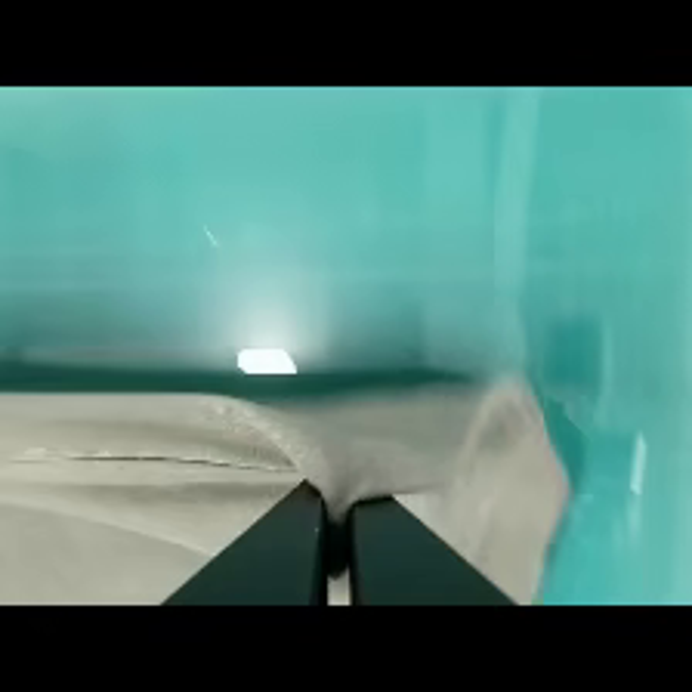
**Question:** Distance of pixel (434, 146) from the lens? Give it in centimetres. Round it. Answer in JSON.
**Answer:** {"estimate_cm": 30}

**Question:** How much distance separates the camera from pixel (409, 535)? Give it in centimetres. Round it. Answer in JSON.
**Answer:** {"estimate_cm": 13}

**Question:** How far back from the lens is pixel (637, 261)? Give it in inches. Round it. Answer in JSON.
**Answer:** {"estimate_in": 11}

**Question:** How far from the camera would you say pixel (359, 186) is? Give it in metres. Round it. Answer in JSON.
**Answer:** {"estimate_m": 0.31}

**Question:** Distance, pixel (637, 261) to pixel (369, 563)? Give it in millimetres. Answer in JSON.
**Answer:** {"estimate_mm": 221}

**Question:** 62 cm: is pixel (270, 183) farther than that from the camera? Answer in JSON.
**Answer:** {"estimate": false}

